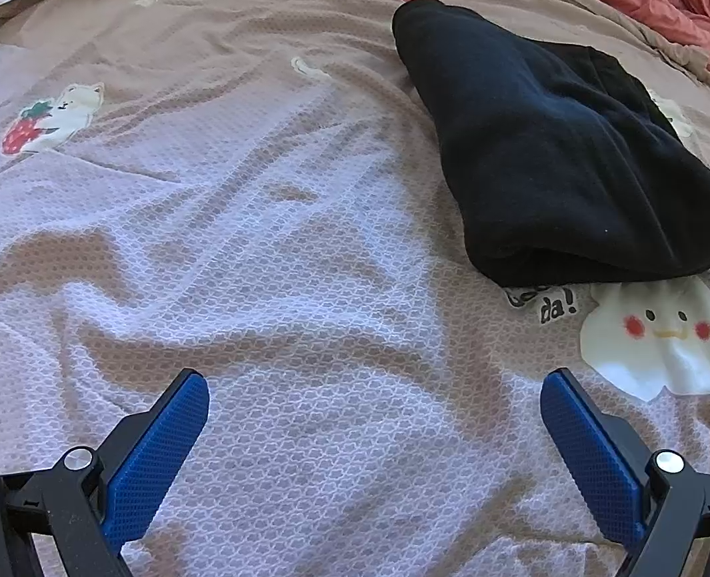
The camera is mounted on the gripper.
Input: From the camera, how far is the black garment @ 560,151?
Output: 17 cm
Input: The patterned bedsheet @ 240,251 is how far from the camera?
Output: 18 cm
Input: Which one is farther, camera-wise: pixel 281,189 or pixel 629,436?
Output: pixel 281,189
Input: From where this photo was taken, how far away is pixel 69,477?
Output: 6 cm
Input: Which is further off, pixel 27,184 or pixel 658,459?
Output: pixel 27,184
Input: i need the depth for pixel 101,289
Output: 16 cm
